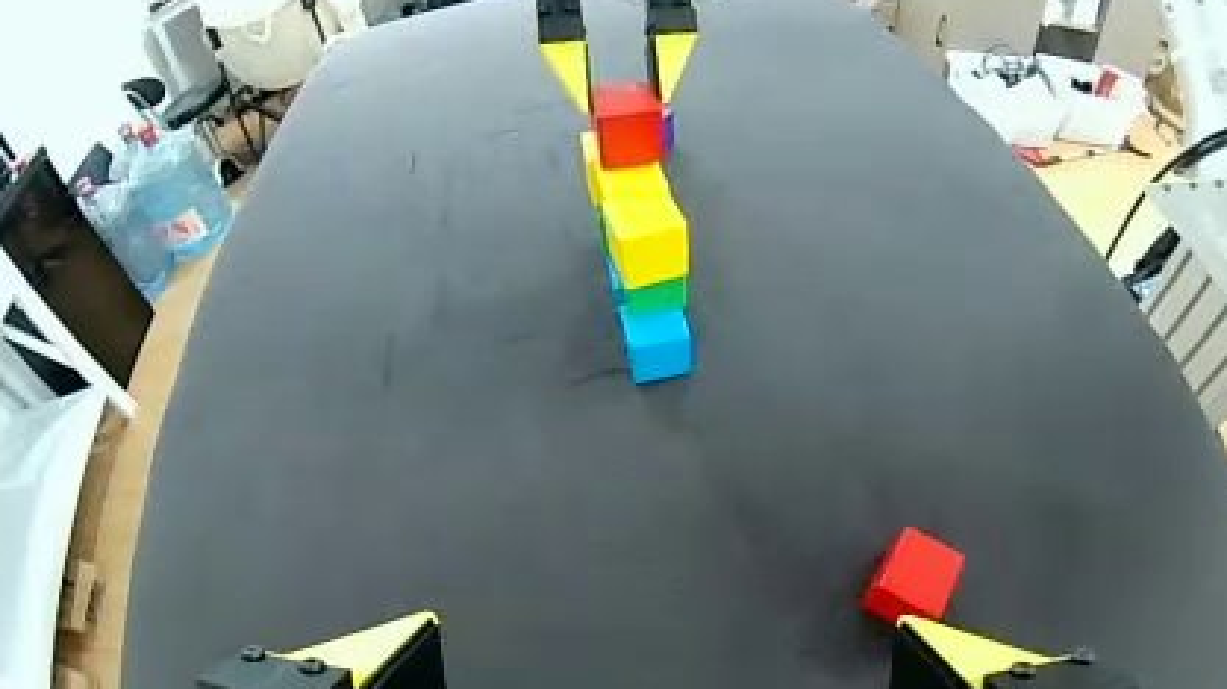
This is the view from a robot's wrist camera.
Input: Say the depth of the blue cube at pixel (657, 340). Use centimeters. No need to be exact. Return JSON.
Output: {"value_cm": 30}
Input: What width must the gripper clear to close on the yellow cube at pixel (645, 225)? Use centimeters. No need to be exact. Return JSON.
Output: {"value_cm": 3}
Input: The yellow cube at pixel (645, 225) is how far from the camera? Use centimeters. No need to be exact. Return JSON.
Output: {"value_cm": 26}
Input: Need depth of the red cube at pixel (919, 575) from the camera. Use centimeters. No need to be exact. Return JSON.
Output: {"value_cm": 23}
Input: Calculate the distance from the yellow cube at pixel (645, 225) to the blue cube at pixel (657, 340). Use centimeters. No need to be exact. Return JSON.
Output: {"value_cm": 6}
